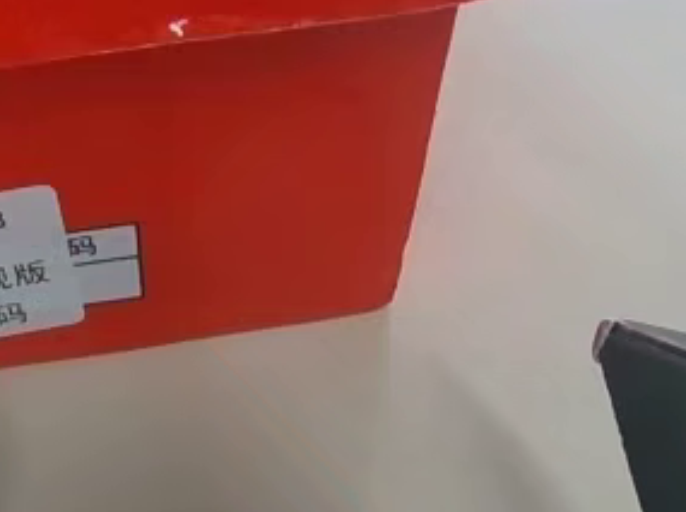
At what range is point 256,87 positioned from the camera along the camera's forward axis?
0.366 ft

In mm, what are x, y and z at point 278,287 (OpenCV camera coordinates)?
(-10, 5, 142)

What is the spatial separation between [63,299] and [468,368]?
6.0cm

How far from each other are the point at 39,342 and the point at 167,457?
2.6 cm

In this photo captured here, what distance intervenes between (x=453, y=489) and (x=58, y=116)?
7.1cm

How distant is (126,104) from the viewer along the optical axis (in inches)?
4.24

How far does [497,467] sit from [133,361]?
5.4 cm

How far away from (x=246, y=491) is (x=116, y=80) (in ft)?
0.186

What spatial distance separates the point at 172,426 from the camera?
131 mm

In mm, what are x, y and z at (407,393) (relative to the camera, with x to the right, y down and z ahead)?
(9, 20, 141)

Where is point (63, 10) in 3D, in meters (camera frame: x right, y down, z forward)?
(-0.027, -0.024, 0.090)

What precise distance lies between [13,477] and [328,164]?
5.9 cm

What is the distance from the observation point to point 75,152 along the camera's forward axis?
0.111m

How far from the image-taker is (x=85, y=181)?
4.53 inches

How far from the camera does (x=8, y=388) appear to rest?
13.2cm

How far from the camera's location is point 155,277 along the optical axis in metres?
0.132

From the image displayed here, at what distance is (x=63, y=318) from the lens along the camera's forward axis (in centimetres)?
13.3

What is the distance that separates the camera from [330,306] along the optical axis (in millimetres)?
150
